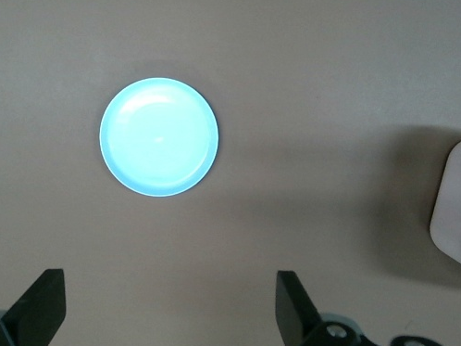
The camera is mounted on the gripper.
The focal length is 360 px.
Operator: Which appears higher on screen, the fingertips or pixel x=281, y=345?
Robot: The fingertips are higher in the camera image.
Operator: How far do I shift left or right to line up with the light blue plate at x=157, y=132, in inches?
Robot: 1.8 inches to the left, more or less.
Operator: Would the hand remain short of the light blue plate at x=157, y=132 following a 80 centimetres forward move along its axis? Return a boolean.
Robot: False
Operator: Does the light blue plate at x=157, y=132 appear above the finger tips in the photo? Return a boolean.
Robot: True.
